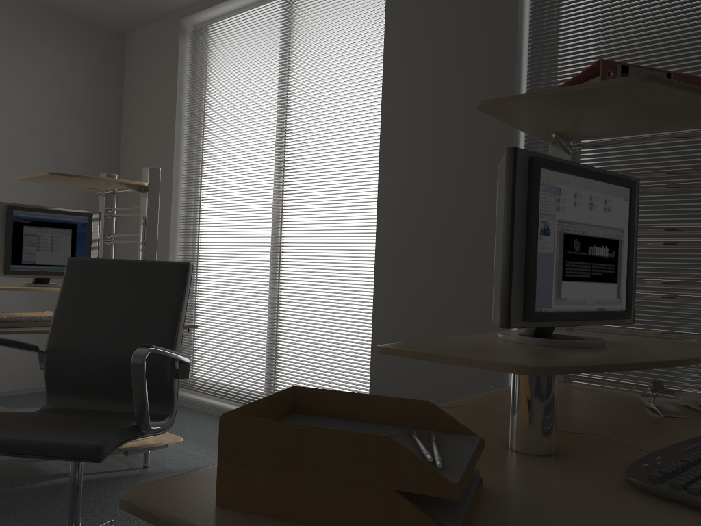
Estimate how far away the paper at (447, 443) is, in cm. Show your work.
Opposite edges: (287, 416), (463, 478)
True size ≈ 25.5 cm
Size in the image = √((463 − 287)² + (478 − 416)²) = 187 px
Focal length ≈ 610 px
Depth = focal length × true size / size in the image = 610 × 25.5 / 187 = 83.2 cm
